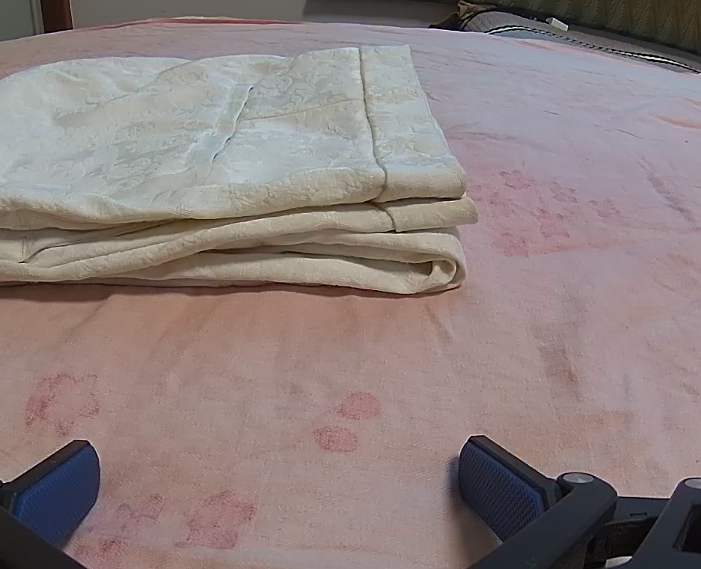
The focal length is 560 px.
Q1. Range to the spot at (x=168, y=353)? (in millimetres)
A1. Around 175 mm.

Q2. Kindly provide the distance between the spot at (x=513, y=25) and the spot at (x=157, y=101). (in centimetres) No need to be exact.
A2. Around 99 cm.

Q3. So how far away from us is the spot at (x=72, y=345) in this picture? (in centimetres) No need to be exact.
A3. Around 17 cm.

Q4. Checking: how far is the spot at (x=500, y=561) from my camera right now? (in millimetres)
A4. Around 66 mm.

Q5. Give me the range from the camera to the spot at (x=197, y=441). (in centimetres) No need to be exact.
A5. Around 15 cm.

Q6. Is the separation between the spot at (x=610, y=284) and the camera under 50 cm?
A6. Yes.

